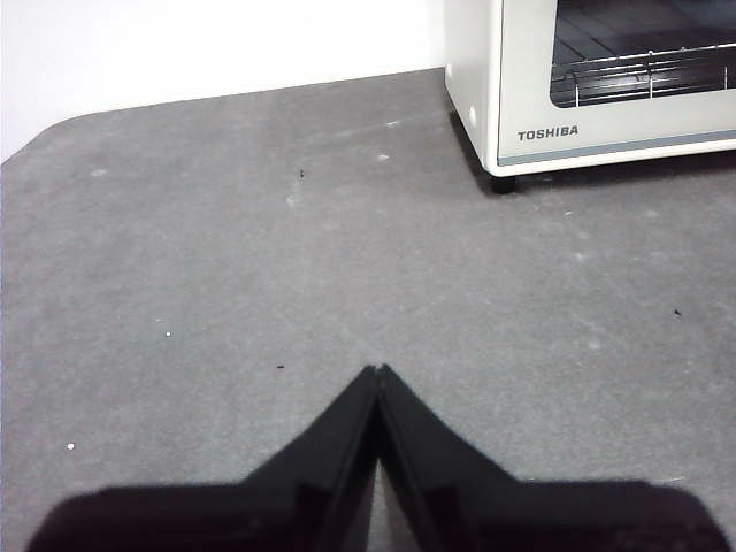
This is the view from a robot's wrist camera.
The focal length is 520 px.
L/R of the oven w.r.t. gripper	Right
gripper approach distance the oven	26 cm
